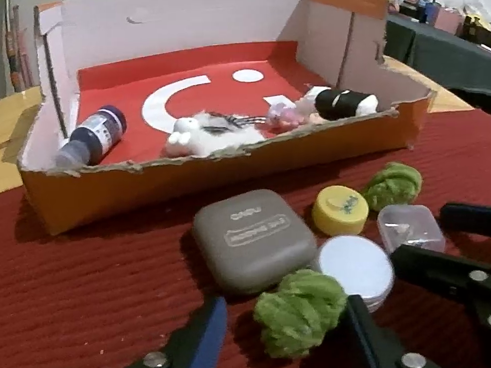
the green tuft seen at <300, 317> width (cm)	3.4
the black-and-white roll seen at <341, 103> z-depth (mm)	219
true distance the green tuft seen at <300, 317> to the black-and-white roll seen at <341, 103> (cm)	17.5
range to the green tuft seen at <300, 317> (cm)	10.2
